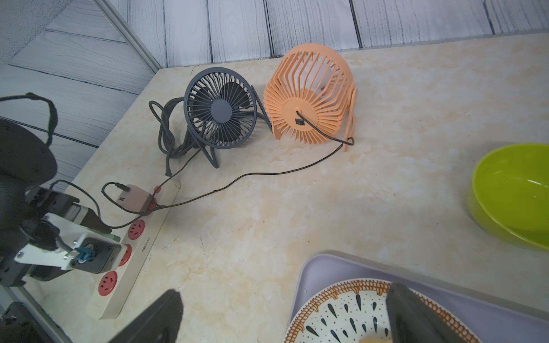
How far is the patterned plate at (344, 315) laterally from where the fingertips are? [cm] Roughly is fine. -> Roughly 8 cm right for the patterned plate at (344, 315).
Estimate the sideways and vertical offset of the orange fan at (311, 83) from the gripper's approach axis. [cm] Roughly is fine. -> To center the orange fan at (311, 83) on the tool axis, the gripper moves 5 cm right and 8 cm up.
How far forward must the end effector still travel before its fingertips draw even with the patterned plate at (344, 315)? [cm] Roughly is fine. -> Around 7 cm forward.
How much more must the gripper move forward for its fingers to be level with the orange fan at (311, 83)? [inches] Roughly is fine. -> Still 10 in.
